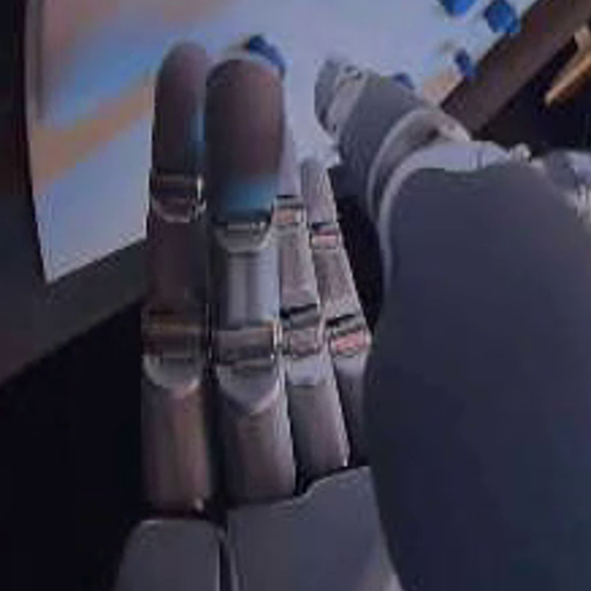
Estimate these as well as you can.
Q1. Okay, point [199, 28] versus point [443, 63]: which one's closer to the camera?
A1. Point [199, 28]

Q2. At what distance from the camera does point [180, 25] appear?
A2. 11.3 centimeters

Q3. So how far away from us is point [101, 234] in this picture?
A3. 19.2 centimeters

